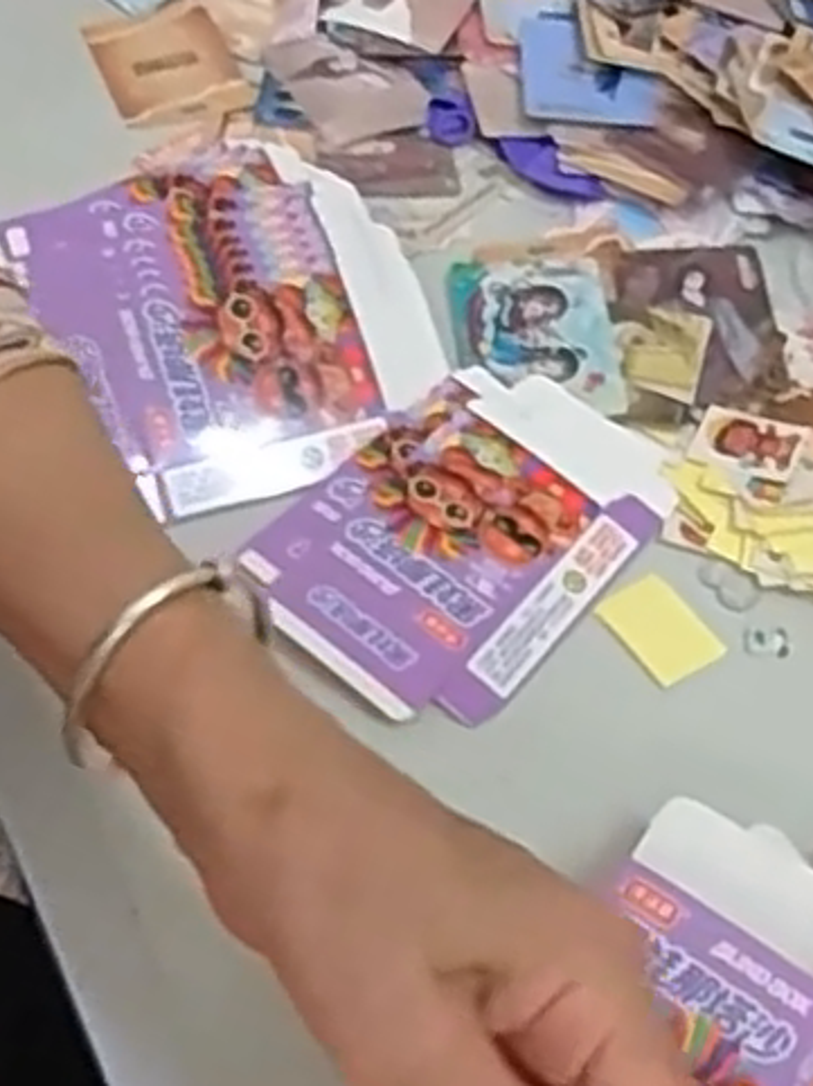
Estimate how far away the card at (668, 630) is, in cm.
47.2
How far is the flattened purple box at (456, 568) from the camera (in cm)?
48.1
